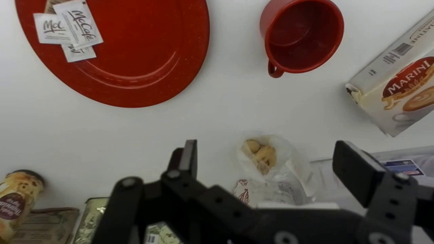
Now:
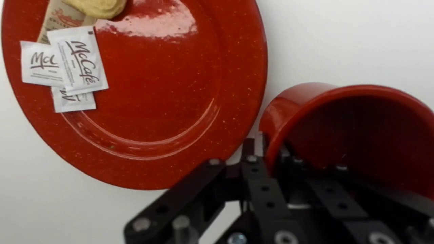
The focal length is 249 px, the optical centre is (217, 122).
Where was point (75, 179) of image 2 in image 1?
[89, 106]
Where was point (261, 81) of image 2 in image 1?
[206, 32]
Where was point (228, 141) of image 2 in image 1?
[190, 71]
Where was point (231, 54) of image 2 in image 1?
[185, 15]
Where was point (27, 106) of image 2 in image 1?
[47, 60]
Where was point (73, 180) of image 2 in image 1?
[88, 107]
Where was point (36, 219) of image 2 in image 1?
[65, 137]
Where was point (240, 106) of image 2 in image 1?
[195, 48]
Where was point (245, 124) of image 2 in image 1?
[199, 59]
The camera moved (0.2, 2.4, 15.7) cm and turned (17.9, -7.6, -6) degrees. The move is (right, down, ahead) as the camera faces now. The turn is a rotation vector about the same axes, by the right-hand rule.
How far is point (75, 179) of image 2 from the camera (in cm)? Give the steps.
Match in image 1: (89, 106)
Lens distortion: small
Without the rotation = (89, 106) rotated by (-17.9, 7.6, 6) degrees = (125, 172)
Parallax in x = 125 - 75 = 50 px
Pixels from centre = 125 - 217 = -92 px
Depth = (focal length × move right - pixels from centre × move ahead) / parallax = (249 × 0.2 - (-92) × 15.7) / 50 = (49.8 - (-1444.4)) / 50 = 1494.2 / 50 = 29.9 cm
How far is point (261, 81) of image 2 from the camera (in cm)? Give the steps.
Match in image 1: (206, 32)
Lens distortion: small
Without the rotation = (206, 32) rotated by (-17.9, 7.6, 6) degrees = (244, 114)
Parallax in y = 114 - 81 = 33 px
Pixels from centre = 114 - 122 = -8 px
Depth = (focal length × move down - pixels from centre × move ahead) / parallax = (249 × 2.4 - (-8) × 15.7) / 33 = (597.6 - (-125.6)) / 33 = 723.2 / 33 = 21.9 cm
